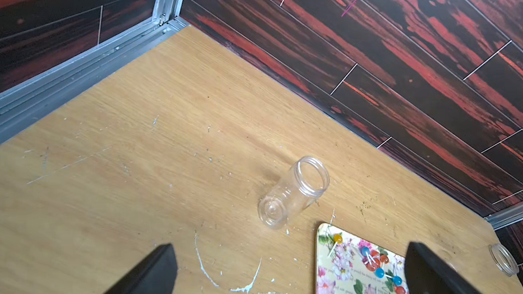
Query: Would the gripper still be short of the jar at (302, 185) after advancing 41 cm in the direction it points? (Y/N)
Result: N.
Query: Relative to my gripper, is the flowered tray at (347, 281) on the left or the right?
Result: Relative to my fingers, the flowered tray at (347, 281) is on my right.
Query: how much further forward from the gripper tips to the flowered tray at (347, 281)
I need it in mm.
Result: Projected onto the approach axis, the distance from the fingertips to the flowered tray at (347, 281) comes to 166 mm.
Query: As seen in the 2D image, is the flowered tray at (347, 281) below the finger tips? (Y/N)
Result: Y.
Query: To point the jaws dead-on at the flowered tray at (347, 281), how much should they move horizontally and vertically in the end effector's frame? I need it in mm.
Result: Aligning the claw with the flowered tray at (347, 281) in the gripper's own frame takes 96 mm right and 293 mm down.
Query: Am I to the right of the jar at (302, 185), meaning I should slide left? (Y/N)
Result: N.
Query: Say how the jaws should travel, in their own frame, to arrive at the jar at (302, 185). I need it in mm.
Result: In gripper coordinates, the offset from the fingertips to the jar at (302, 185) is 21 mm right, 116 mm down and 173 mm forward.
